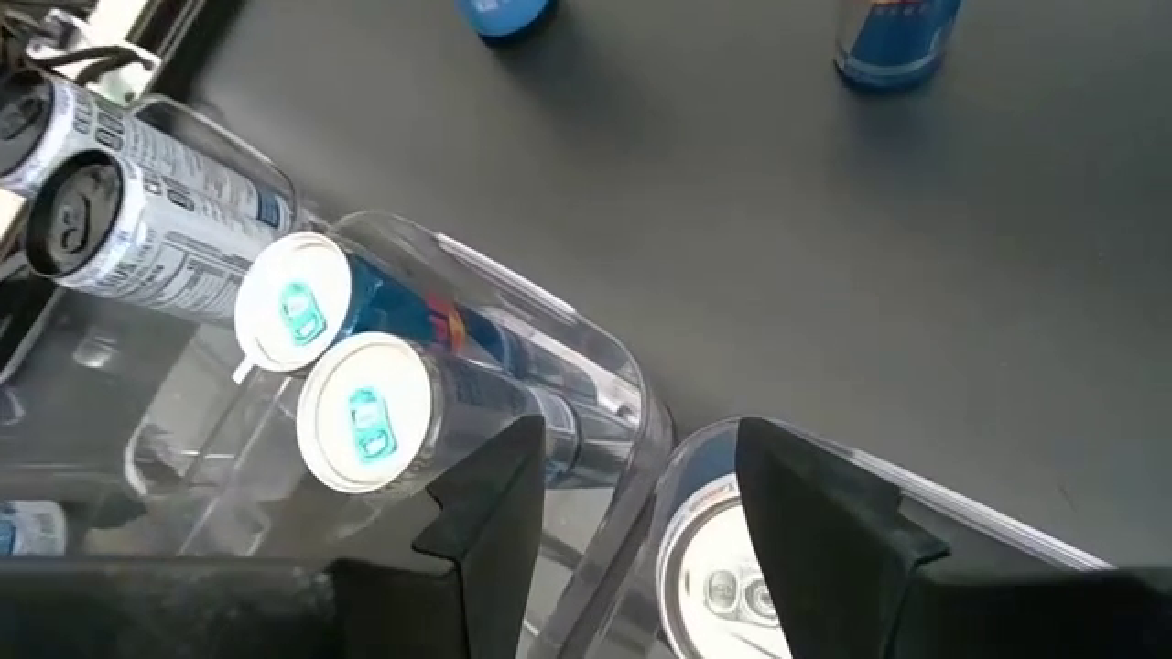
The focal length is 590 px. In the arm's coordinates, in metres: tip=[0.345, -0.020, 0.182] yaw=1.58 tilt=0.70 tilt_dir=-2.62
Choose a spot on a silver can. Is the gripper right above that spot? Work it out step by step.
Silver can: pixel (59, 119)
Going straight down, the gripper lands at: (763, 459)
Offset right in the picture ≈ -0.265 m
Offset up in the picture ≈ 0.141 m
Picture right, in the arm's axes = (cos(yaw), sin(yaw)) = (cos(1.58), sin(1.58)) = (-0.009, 1.000)
Picture up, in the arm's axes = (-sin(yaw), cos(yaw)) = (-1.000, -0.009)
Move = offset right × picture right + offset up × picture up = -0.265 × (-0.009, 1.000) + 0.141 × (-1.000, -0.009) = (-0.139, -0.266) m
New position = tip + move = (0.345, -0.020) + (-0.139, -0.266) = (0.206, -0.286) m
Distance to move = √((-0.139)² + (-0.266)²) = 0.300 m
Lined up (within 0.02 m)? 0.300 ≥ 0.02, so no
